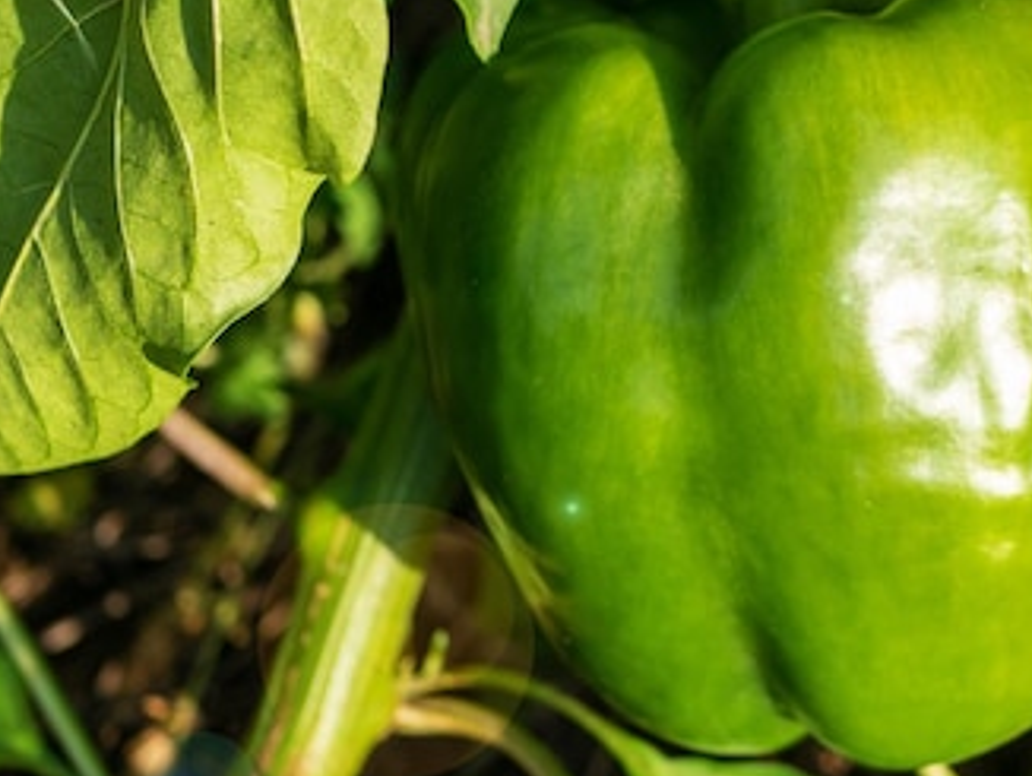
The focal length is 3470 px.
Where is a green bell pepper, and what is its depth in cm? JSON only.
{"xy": [802, 362], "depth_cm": 39.2}
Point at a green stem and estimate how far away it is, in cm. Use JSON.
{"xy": [327, 669], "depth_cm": 44.1}
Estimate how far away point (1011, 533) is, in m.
0.401
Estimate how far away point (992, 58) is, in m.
0.396
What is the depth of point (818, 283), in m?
0.390
